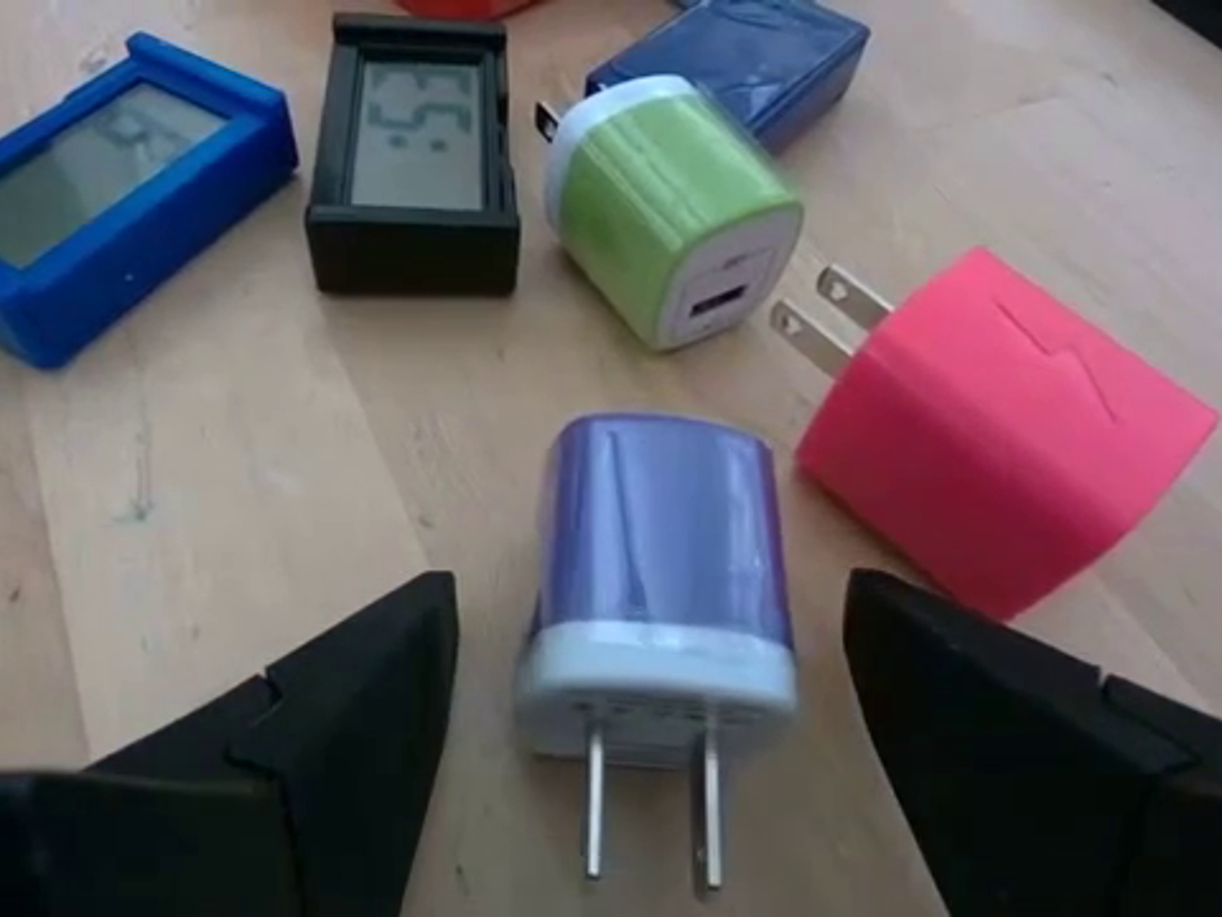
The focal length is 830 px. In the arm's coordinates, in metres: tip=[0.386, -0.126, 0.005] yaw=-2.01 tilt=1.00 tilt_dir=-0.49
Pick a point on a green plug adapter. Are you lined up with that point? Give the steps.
Green plug adapter: pixel (673, 210)
Spot straight below the gripper: (649, 603)
Error right in the picture: about 0.003 m
Error up in the picture: about 0.055 m
Picture right, in the arm's axes = (cos(yaw), sin(yaw)) = (cos(-2.01), sin(-2.01)) = (-0.425, -0.905)
Picture up, in the arm's axes = (-sin(yaw), cos(yaw)) = (0.905, -0.425)
Move = error right * picture right + error up * picture up = 0.003 * (-0.425, -0.905) + 0.055 * (0.905, -0.425) = (0.049, -0.026) m
New position = tip + move = (0.386, -0.126) + (0.049, -0.026) = (0.435, -0.152) m
Length of the move = sqrt(0.049^2 + (-0.026)^2) = 0.055 m
Lined up (within 0.02 m)? 0.055 >= 0.02, so no
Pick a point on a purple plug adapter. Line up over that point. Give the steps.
Purple plug adapter: pixel (660, 587)
Spot straight below the gripper: (649, 603)
Error right in the picture: about -0.002 m
Error up in the picture: about -0.009 m
Picture right, in the arm's axes = (cos(yaw), sin(yaw)) = (cos(-2.01), sin(-2.01)) = (-0.425, -0.905)
Picture up, in the arm's axes = (-sin(yaw), cos(yaw)) = (0.905, -0.425)
Move = error right * picture right + error up * picture up = -0.002 * (-0.425, -0.905) + (-0.009) * (0.905, -0.425) = (-0.007, 0.006) m
New position = tip + move = (0.386, -0.126) + (-0.007, 0.006) = (0.379, -0.120) m
Length of the move = sqrt((-0.007)^2 + 0.006^2) = 0.009 m
Lined up before the move (within 0.02 m)? 0.009 < 0.02, so yes
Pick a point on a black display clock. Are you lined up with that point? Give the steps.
Black display clock: pixel (416, 149)
Spot straight below the gripper: (649, 603)
Error right in the picture: about -0.039 m
Error up in the picture: about 0.082 m
Picture right, in the arm's axes = (cos(yaw), sin(yaw)) = (cos(-2.01), sin(-2.01)) = (-0.425, -0.905)
Picture up, in the arm's axes = (-sin(yaw), cos(yaw)) = (0.905, -0.425)
Move = error right * picture right + error up * picture up = -0.039 * (-0.425, -0.905) + 0.082 * (0.905, -0.425) = (0.091, 0.000) m
New position = tip + move = (0.386, -0.126) + (0.091, 0.000) = (0.477, -0.126) m
Length of the move = sqrt(0.091^2 + 0.000^2) = 0.091 m
Lined up (within 0.02 m)? 0.091 >= 0.02, so no
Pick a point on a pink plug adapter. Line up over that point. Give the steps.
Pink plug adapter: pixel (1004, 431)
Spot straight below the gripper: (649, 603)
Error right in the picture: about 0.041 m
Error up in the picture: about 0.014 m
Picture right, in the arm's axes = (cos(yaw), sin(yaw)) = (cos(-2.01), sin(-2.01)) = (-0.425, -0.905)
Picture up, in the arm's axes = (-sin(yaw), cos(yaw)) = (0.905, -0.425)
Move = error right * picture right + error up * picture up = 0.041 * (-0.425, -0.905) + 0.014 * (0.905, -0.425) = (-0.005, -0.043) m
New position = tip + move = (0.386, -0.126) + (-0.005, -0.043) = (0.381, -0.169) m
Length of the move = sqrt((-0.005)^2 + (-0.043)^2) = 0.043 m
Lined up before the move (within 0.02 m)? 0.043 >= 0.02, so no
